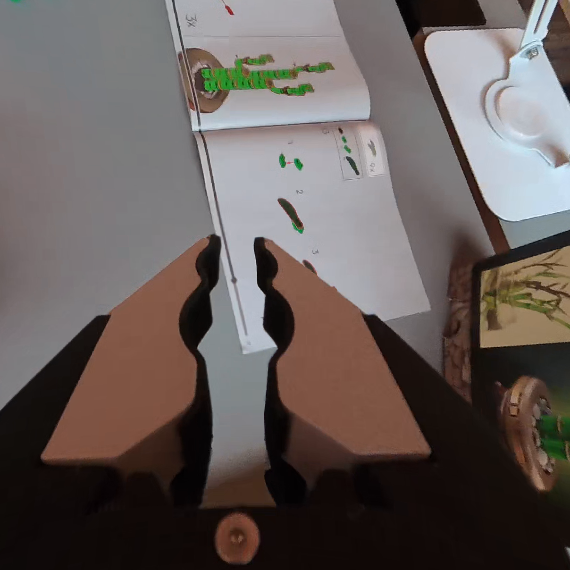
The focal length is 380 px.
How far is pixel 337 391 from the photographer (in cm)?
7.8

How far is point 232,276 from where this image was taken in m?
0.30

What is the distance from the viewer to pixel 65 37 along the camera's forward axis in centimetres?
29.8

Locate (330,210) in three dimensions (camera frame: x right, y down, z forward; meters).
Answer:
(0.037, -0.067, 0.345)

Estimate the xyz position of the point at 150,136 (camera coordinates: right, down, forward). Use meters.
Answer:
(-0.115, -0.126, 0.305)

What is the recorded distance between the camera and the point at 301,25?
38.1 centimetres

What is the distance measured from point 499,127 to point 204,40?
1.037 ft

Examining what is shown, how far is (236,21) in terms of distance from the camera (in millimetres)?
357

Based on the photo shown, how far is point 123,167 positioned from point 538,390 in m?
0.34

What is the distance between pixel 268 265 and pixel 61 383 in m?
0.07

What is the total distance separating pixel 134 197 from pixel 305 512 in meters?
0.28

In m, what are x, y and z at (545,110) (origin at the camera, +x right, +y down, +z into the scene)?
(0.281, -0.194, 0.449)

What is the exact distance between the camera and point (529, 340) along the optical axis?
283mm

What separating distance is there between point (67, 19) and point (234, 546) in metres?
0.41

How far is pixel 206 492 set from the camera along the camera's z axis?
26.5cm

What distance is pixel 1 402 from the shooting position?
233mm

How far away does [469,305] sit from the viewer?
339 millimetres
